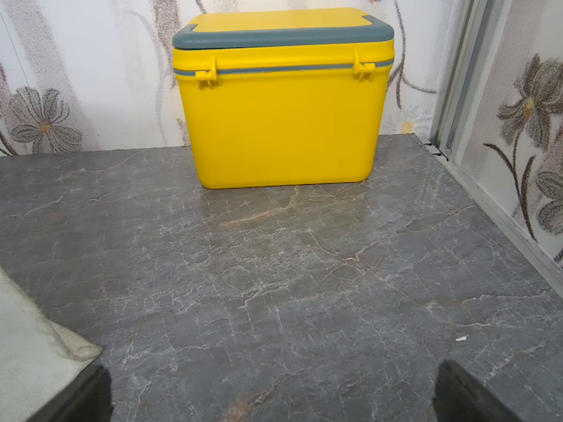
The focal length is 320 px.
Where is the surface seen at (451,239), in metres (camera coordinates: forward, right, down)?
(0.324, 0.164, 0.025)

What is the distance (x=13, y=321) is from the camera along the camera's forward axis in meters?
0.179

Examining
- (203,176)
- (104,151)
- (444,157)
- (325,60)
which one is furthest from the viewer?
(104,151)

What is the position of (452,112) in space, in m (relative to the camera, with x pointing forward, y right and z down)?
(0.437, 0.225, -0.122)

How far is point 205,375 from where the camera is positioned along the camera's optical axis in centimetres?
21.9

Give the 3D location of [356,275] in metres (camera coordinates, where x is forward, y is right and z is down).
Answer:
(0.285, 0.064, 0.051)

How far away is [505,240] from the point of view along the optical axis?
32.6 cm

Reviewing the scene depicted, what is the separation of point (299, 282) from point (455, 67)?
1.132 ft

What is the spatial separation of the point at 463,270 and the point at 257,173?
219mm

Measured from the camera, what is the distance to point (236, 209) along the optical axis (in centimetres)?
35.7

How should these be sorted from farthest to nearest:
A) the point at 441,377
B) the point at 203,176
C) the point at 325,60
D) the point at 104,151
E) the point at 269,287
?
the point at 104,151 → the point at 203,176 → the point at 325,60 → the point at 269,287 → the point at 441,377

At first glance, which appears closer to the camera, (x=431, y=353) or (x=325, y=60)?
(x=431, y=353)

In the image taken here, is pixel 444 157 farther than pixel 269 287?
Yes

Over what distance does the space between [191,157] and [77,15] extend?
0.219 m

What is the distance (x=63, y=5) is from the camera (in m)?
0.392

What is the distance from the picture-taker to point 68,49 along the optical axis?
0.417 m

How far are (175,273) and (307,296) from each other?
0.118 m

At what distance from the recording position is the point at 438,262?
29.9cm

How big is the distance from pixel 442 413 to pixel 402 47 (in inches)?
17.86

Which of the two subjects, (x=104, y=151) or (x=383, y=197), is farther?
(x=104, y=151)

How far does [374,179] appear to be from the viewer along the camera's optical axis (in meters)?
0.402

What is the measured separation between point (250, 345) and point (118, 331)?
10.3 cm

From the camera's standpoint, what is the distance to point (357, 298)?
267mm
